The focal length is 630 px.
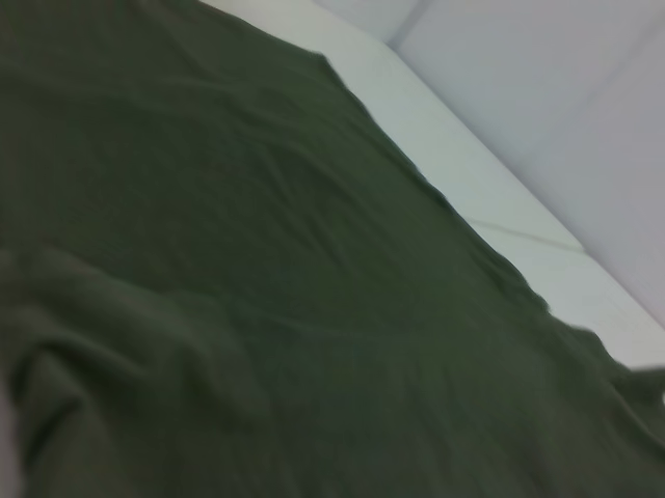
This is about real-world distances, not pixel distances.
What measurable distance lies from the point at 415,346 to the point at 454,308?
8.6cm

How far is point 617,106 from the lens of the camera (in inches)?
34.48

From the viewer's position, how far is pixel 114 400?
0.195 m

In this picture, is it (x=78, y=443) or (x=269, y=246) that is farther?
(x=269, y=246)

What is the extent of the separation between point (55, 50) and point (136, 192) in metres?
0.128

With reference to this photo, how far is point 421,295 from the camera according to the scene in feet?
1.419

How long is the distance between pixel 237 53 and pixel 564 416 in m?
0.411

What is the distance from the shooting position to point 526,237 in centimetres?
73.6

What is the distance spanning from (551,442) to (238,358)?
0.742 feet

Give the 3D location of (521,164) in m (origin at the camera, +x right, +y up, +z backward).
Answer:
(0.298, 0.136, -0.969)

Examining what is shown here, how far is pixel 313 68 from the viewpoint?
695 mm

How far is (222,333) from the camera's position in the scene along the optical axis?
0.260 meters

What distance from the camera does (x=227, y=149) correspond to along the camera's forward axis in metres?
0.422

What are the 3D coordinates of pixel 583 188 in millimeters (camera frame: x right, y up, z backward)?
(363, 92, -899)

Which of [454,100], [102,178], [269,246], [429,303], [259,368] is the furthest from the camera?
[454,100]

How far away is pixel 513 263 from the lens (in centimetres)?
63.2

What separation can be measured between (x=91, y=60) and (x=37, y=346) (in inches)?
10.39

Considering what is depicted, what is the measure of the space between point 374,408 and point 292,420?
57 millimetres

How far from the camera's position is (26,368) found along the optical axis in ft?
0.613

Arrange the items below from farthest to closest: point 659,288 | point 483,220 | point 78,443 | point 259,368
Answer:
1. point 659,288
2. point 483,220
3. point 259,368
4. point 78,443

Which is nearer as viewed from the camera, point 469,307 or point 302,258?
point 302,258

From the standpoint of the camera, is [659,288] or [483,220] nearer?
[483,220]

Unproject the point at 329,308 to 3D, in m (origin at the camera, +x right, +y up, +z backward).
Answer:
(0.002, -0.031, -0.346)
